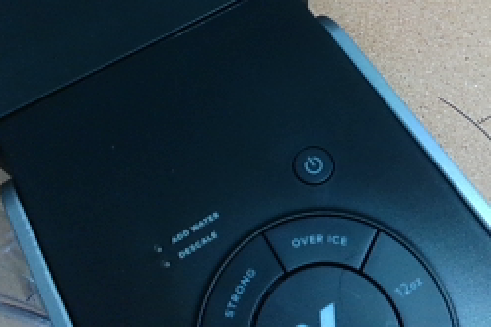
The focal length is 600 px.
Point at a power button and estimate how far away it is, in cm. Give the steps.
Pixel: (314, 166)
Opposite edges: (300, 153), (326, 179)
Apparent size = sqrt((326 - 300)**2 + (179 - 153)**2) = 37 px
True size ~ 1.1 cm
Distance from the camera = focal length * true size / apparent size = 600 * 1.1 / 37 = 17.8 cm
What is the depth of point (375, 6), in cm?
58.1
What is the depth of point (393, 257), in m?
0.165
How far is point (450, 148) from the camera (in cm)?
51.1
